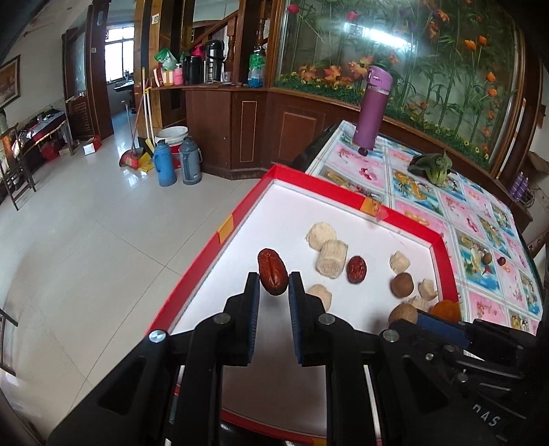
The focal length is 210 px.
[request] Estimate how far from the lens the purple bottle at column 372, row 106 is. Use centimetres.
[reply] Roughly 41.4 centimetres
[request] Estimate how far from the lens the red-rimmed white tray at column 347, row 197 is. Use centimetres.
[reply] Roughly 25.7 centimetres
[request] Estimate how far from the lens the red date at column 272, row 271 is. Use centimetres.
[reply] Roughly 11.8 centimetres
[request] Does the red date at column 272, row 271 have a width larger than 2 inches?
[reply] No
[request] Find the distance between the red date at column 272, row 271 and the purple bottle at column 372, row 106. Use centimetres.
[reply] Roughly 49.9 centimetres
